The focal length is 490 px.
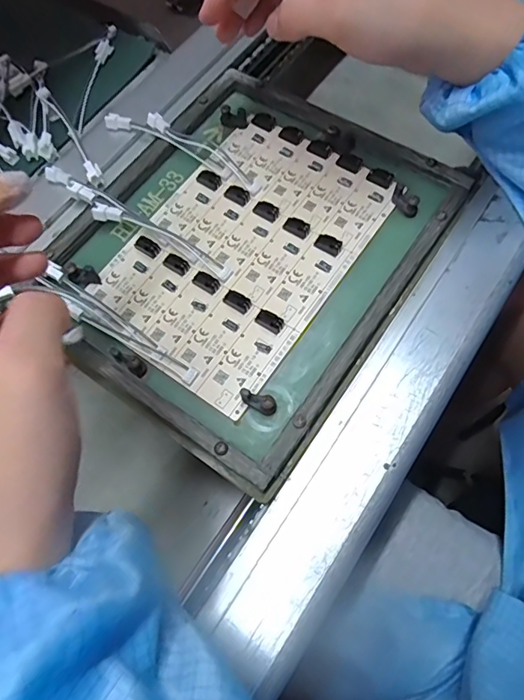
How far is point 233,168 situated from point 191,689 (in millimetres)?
290

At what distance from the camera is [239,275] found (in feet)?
1.007

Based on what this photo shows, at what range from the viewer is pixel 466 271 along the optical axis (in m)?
0.289

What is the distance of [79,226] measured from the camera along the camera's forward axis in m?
0.317

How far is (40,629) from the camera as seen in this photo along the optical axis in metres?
0.129

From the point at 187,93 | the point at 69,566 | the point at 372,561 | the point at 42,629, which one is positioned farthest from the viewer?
the point at 372,561

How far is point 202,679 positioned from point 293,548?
75 millimetres

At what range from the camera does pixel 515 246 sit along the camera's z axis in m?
0.297

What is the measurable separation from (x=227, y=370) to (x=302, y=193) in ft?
0.445

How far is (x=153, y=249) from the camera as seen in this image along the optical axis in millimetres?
313

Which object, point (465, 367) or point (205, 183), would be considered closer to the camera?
point (465, 367)

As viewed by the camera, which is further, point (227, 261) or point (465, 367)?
point (227, 261)

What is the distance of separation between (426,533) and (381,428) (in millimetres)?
222

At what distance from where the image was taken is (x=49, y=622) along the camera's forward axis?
13.0cm

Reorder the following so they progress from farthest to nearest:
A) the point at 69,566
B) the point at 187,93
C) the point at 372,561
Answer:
the point at 372,561, the point at 187,93, the point at 69,566

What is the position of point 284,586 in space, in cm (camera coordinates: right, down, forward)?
(1.0, 11.0, 22.6)

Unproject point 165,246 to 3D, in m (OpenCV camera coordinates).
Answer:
(-0.062, -0.066, 0.313)

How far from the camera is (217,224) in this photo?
32.4 cm

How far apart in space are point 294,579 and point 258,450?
6.7 centimetres

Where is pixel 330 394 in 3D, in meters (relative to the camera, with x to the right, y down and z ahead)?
(0.038, 0.024, 0.267)

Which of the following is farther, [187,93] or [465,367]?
[187,93]

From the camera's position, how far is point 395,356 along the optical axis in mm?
275

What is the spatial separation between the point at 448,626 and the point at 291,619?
225mm
